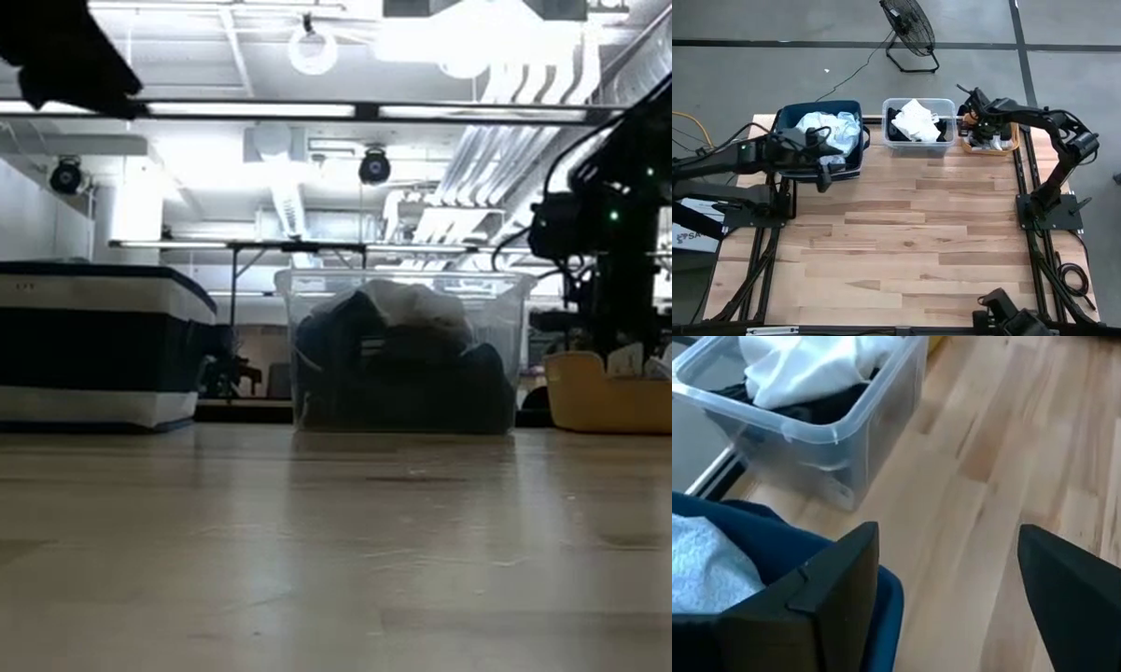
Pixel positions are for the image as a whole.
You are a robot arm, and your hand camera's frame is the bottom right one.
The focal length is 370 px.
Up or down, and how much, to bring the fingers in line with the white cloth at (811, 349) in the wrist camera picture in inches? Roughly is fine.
up by 2 inches
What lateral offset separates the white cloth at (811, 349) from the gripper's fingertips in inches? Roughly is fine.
left by 4 inches
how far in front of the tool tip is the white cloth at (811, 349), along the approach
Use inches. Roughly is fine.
11 inches
